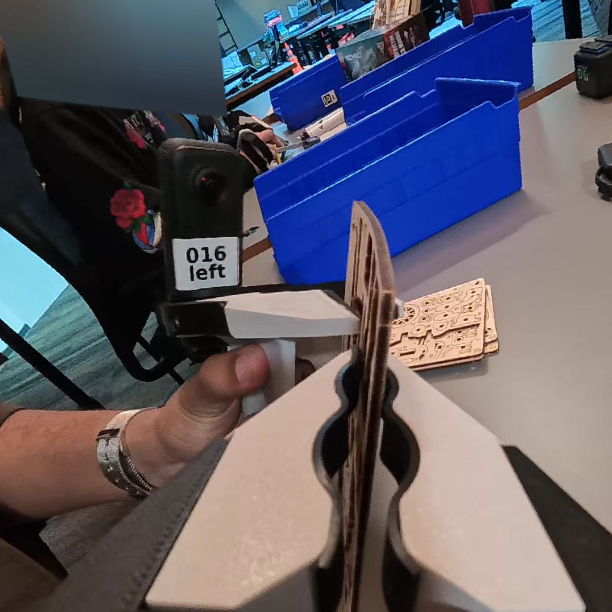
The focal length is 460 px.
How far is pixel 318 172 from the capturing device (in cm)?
67.2

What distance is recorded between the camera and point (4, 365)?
156.71 inches

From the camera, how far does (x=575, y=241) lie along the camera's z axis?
1.284 ft

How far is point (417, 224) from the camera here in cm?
51.6

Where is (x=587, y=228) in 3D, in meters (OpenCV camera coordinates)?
(0.253, -0.066, 0.397)

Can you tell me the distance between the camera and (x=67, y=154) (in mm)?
1012

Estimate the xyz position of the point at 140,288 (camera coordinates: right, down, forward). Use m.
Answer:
(-0.365, -0.021, 1.142)

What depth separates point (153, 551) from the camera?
0.069 metres

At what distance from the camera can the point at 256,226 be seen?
86.7cm

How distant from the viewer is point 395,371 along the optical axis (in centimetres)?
11.6

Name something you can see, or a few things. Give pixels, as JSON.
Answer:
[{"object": "wooden sheet", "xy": [368, 273]}]

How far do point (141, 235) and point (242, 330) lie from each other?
35.36 inches
